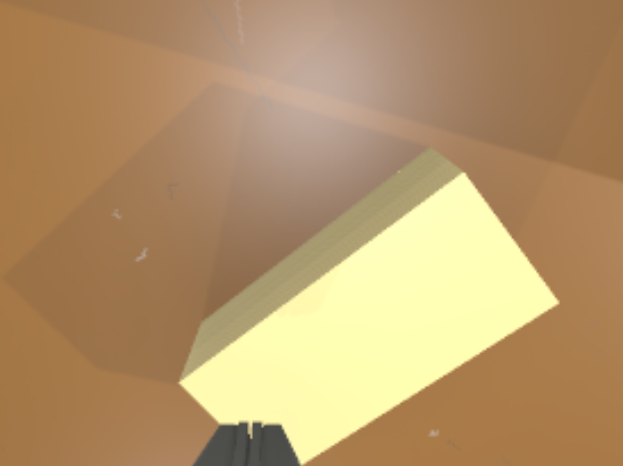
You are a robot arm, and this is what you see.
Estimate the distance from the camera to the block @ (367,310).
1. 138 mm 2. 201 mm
1
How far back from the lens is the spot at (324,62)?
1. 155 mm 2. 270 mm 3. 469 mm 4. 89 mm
1
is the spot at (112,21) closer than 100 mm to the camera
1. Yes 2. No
2
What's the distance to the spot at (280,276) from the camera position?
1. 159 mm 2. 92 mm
1
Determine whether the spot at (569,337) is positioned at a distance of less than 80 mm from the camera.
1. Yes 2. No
2
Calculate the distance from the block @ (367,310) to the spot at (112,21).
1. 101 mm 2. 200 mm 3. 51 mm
1
